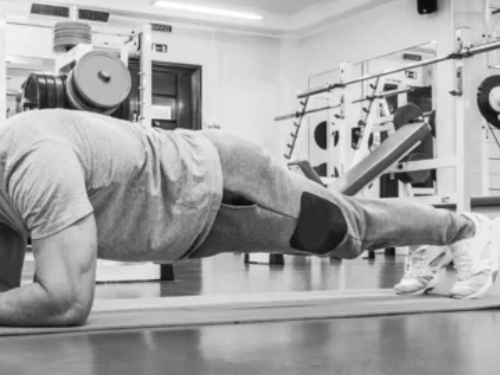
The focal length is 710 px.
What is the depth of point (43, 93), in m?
3.877
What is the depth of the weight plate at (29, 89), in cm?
388.7
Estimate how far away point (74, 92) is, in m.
3.814
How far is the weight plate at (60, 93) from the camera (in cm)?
391.8
